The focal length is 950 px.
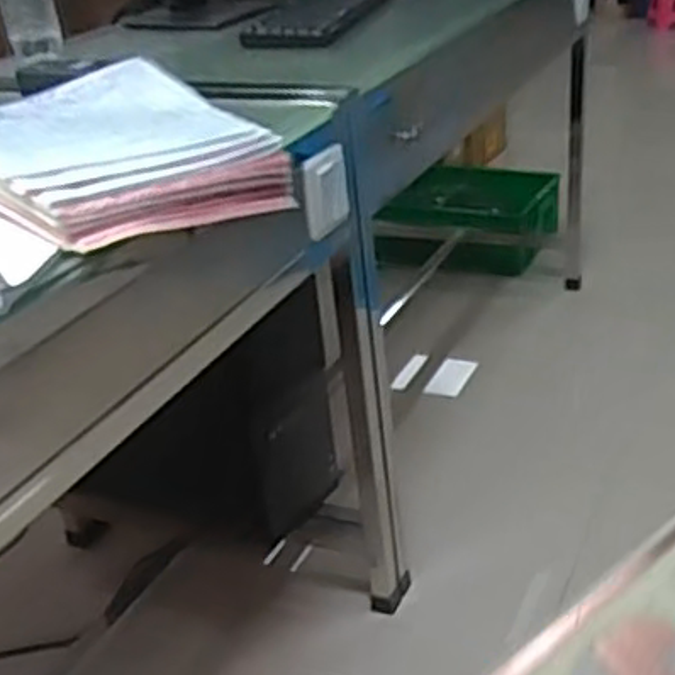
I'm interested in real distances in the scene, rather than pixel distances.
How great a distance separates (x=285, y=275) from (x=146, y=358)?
247 millimetres

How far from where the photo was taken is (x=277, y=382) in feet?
4.402

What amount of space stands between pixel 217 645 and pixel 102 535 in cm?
35.8

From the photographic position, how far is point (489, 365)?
2.140 metres

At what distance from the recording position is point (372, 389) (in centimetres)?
121.8

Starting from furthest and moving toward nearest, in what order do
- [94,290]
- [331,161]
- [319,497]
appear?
[319,497] → [331,161] → [94,290]

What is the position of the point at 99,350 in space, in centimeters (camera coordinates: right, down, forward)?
(-18.1, 1.2, 75.5)

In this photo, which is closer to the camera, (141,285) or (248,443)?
(141,285)

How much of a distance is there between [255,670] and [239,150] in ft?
2.479

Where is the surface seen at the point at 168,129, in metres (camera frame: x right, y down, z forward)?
(-0.142, -0.175, 0.863)

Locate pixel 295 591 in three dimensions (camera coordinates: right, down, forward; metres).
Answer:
(-0.062, 0.370, 1.366)

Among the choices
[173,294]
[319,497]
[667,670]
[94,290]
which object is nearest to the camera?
[667,670]

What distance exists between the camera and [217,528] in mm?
1343

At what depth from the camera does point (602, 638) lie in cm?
33.7

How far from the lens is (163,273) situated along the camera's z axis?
79.2 cm

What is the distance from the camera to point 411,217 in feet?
7.355

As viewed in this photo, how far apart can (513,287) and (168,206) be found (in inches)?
57.92

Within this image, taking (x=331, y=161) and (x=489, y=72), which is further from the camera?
(x=489, y=72)

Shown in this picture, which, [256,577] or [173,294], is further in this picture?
[256,577]

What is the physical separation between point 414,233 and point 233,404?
3.348 feet

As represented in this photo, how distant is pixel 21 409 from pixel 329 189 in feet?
1.479

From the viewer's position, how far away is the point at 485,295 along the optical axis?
2.283 meters

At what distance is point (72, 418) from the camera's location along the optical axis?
0.748 metres
